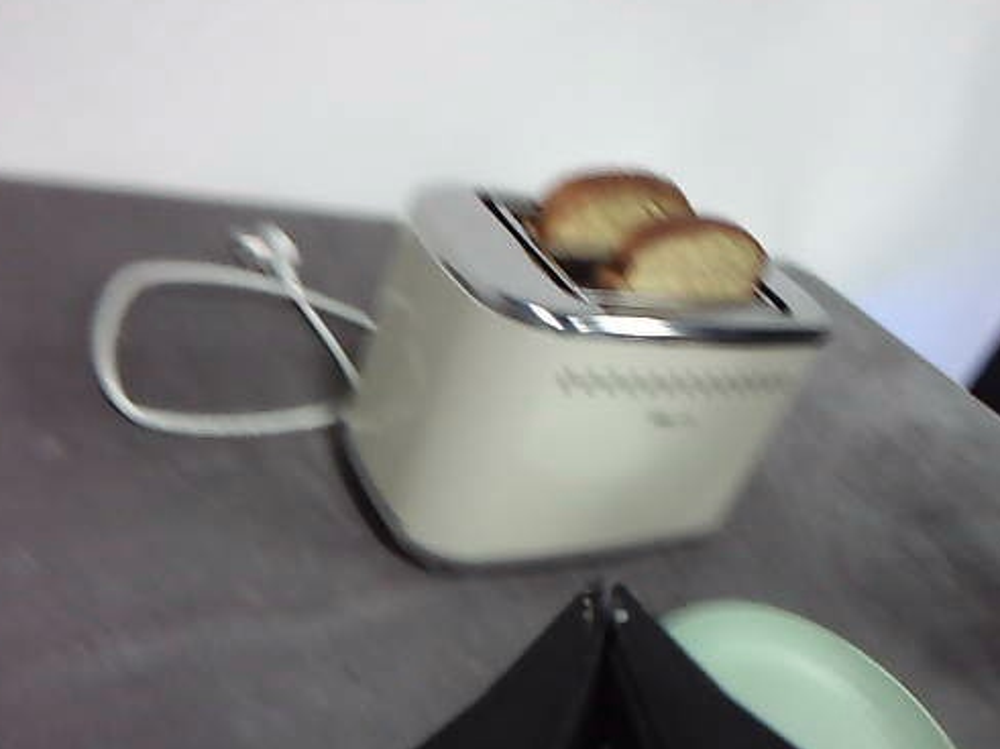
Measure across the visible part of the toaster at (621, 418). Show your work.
Actual span ≈ 24.5 cm
Endpoints: (364, 352), (761, 454)
Span in the image = √((761 - 364)² + (454 - 352)²) = 410 px
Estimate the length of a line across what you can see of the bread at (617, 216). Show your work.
Actual span ≈ 7.8 cm
Endpoints: (540, 216), (689, 216)
Span in the image = 689 - 540 = 149 px
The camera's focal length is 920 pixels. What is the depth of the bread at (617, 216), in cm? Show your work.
Depth = focal length × actual span / span in the image = 920 × 7.8 / 149 = 48.2 cm
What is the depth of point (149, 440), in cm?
52.2
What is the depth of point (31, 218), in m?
0.664
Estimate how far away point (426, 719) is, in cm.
43.8
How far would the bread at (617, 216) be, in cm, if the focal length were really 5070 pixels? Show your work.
Depth = focal length × actual span / span in the image = 5070 × 7.8 / 149 = 265.4 cm
